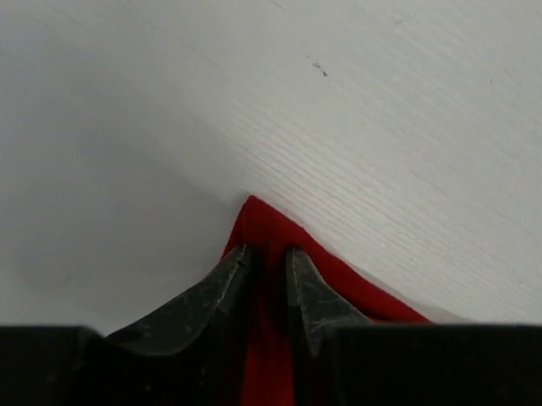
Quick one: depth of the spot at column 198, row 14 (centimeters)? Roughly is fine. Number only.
14
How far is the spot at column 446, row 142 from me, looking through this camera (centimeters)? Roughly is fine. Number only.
16
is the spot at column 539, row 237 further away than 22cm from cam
no
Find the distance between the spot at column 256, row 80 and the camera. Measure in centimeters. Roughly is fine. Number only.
14
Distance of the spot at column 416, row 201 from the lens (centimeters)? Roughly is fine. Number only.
16
